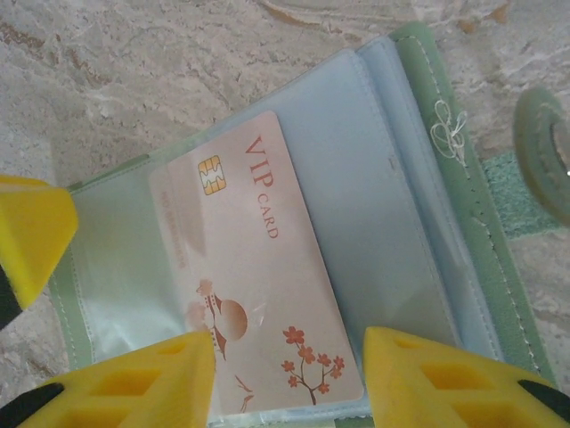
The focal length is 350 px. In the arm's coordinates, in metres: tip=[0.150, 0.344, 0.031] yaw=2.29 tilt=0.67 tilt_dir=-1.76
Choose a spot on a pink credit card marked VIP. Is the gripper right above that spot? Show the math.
Pink credit card marked VIP: at (257, 267)
Where the gripper would land: (304, 337)
Gap right in the image ≈ -0.015 m
Gap up in the image ≈ 0.020 m
Image right, in the arm's axes = (cos(yaw), sin(yaw)) = (cos(2.29), sin(2.29)) = (-0.659, 0.752)
Image up, in the arm's axes = (-sin(yaw), cos(yaw)) = (-0.752, -0.659)
Move = gap right × image right + gap up × image up = -0.015 × (-0.659, 0.752) + 0.020 × (-0.752, -0.659) = (-0.005, -0.024) m
Target = tip + move = (0.150, 0.344) + (-0.005, -0.024) = (0.145, 0.320) m
Length of the move = √((-0.005)² + (-0.024)²) = 0.025 m
Lined up (within 0.02 m)? 0.025 ≥ 0.02, so no
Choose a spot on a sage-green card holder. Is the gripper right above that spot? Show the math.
Sage-green card holder: at (494, 267)
Where the gripper would land: (304, 337)
Gap right in the image ≈ 0.050 m
Gap up in the image ≈ 0.020 m
Image right, in the arm's axes = (cos(yaw), sin(yaw)) = (cos(2.29), sin(2.29)) = (-0.659, 0.752)
Image up, in the arm's axes = (-sin(yaw), cos(yaw)) = (-0.752, -0.659)
Move = gap right × image right + gap up × image up = 0.050 × (-0.659, 0.752) + 0.020 × (-0.752, -0.659) = (-0.048, 0.024) m
Target = tip + move = (0.150, 0.344) + (-0.048, 0.024) = (0.102, 0.368) m
Length of the move = √((-0.048)² + 0.024²) = 0.054 m
Lined up (within 0.02 m)? 0.054 ≥ 0.02, so no
